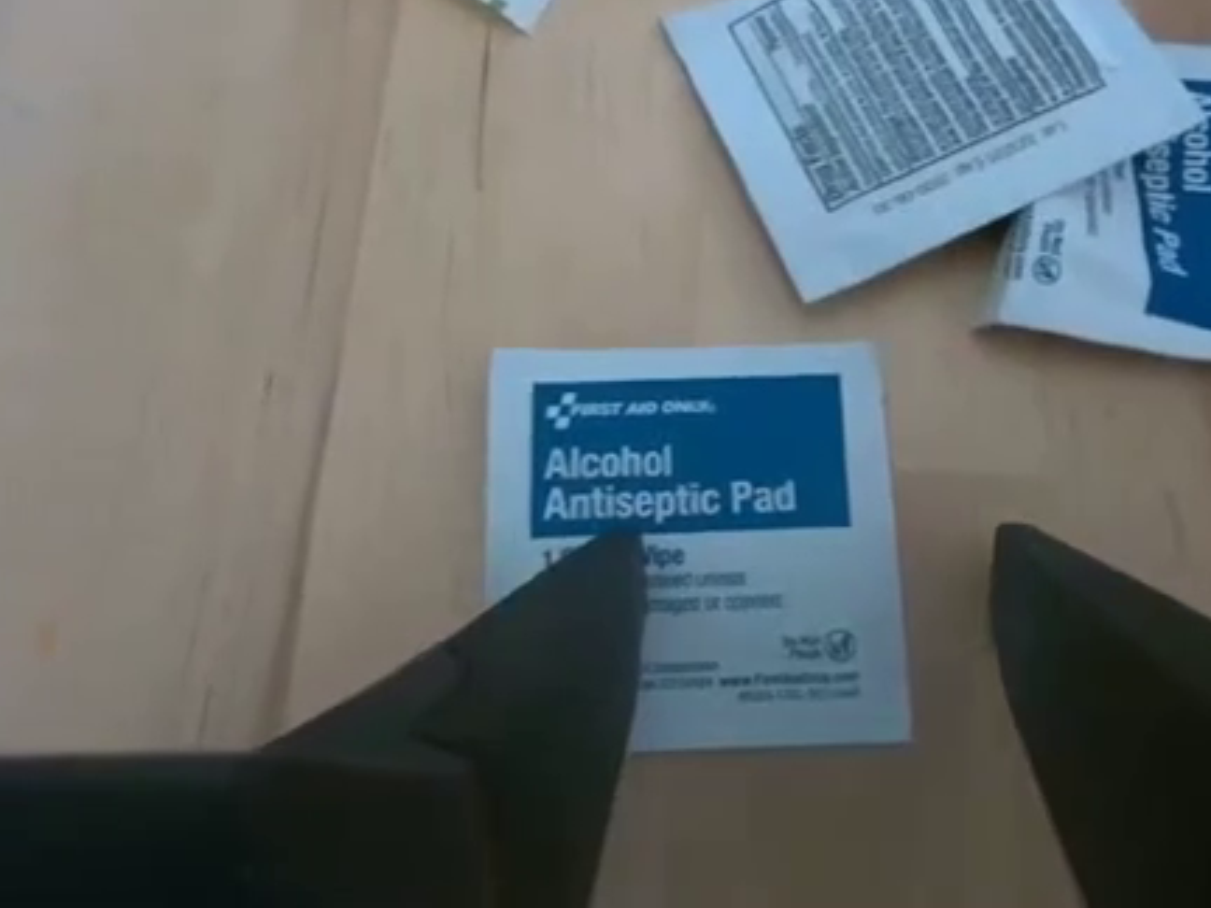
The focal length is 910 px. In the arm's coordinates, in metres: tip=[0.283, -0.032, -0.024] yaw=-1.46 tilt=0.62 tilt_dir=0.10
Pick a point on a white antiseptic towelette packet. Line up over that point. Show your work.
White antiseptic towelette packet: pixel (710, 446)
Where the gripper would land: (825, 561)
Offset right in the picture ≈ -0.014 m
Offset up in the picture ≈ 0.012 m
Picture right, in the arm's axes = (cos(yaw), sin(yaw)) = (cos(-1.46), sin(-1.46)) = (0.111, -0.994)
Picture up, in the arm's axes = (-sin(yaw), cos(yaw)) = (0.994, 0.111)
Move = offset right × picture right + offset up × picture up = -0.014 × (0.111, -0.994) + 0.012 × (0.994, 0.111) = (0.010, 0.015) m
Target = tip + move = (0.283, -0.032) + (0.010, 0.015) = (0.293, -0.017) m
Distance to move = √(0.010² + 0.015²) = 0.018 m
Lined up to begin with (within 0.02 m)? 0.018 < 0.02, so yes
